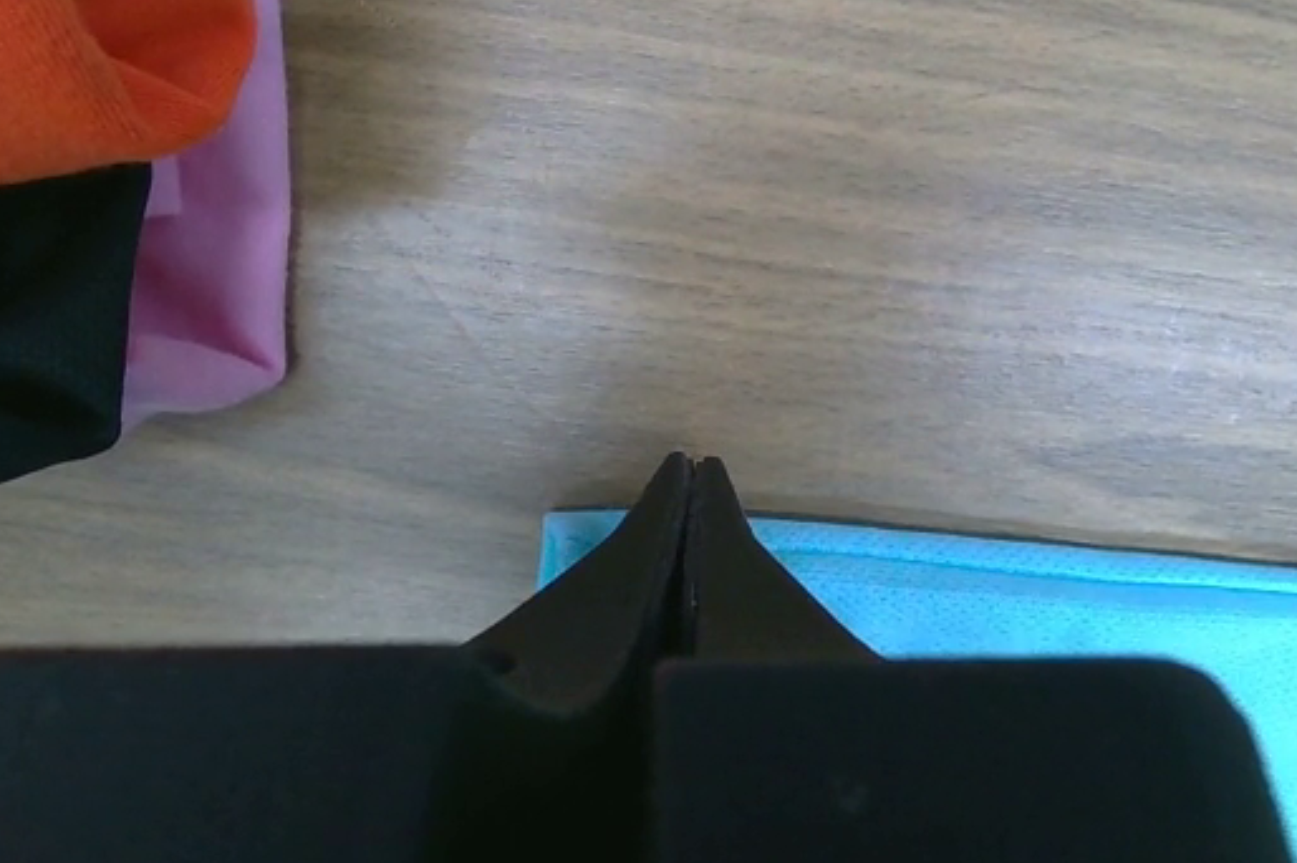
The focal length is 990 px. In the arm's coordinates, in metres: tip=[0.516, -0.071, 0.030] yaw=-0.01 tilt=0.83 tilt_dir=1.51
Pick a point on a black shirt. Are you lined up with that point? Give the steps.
Black shirt: at (8, 329)
Going straight down, the gripper lands at: (690, 466)
Offset right in the image: about -0.078 m
Offset up in the image: about 0.024 m
Image right, in the arm's axes = (cos(yaw), sin(yaw)) = (cos(-0.01), sin(-0.01)) = (1.000, -0.010)
Image up, in the arm's axes = (-sin(yaw), cos(yaw)) = (0.010, 1.000)
Move = offset right * image right + offset up * image up = -0.078 * (1.000, -0.010) + 0.024 * (0.010, 1.000) = (-0.078, 0.025) m
Target = tip + move = (0.516, -0.071) + (-0.078, 0.025) = (0.438, -0.046) m
Length of the move = sqrt((-0.078)^2 + 0.025^2) = 0.082 m
Lined up (within 0.02 m)? 0.082 >= 0.02, so no
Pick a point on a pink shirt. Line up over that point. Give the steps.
Pink shirt: at (225, 240)
Going straight down, the gripper lands at: (690, 466)
Offset right in the image: about -0.069 m
Offset up in the image: about 0.036 m
Image right, in the arm's axes = (cos(yaw), sin(yaw)) = (cos(-0.01), sin(-0.01)) = (1.000, -0.010)
Image up, in the arm's axes = (-sin(yaw), cos(yaw)) = (0.010, 1.000)
Move = offset right * image right + offset up * image up = -0.069 * (1.000, -0.010) + 0.036 * (0.010, 1.000) = (-0.069, 0.037) m
Target = tip + move = (0.516, -0.071) + (-0.069, 0.037) = (0.447, -0.034) m
Length of the move = sqrt((-0.069)^2 + 0.037^2) = 0.078 m
Lined up before the move (within 0.02 m)? 0.078 >= 0.02, so no
